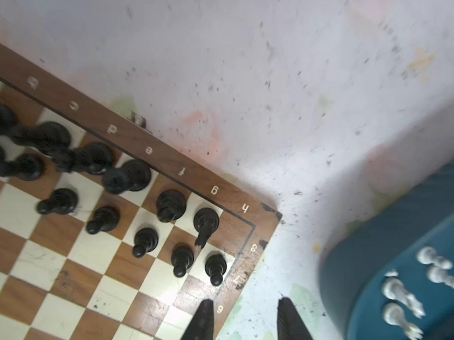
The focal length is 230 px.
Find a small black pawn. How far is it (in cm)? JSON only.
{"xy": [104, 221], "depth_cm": 14.7}
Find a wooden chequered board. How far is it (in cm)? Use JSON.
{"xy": [41, 296], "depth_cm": 15.6}
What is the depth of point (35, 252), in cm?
15.2
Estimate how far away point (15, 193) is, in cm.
14.7
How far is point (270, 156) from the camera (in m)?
0.186
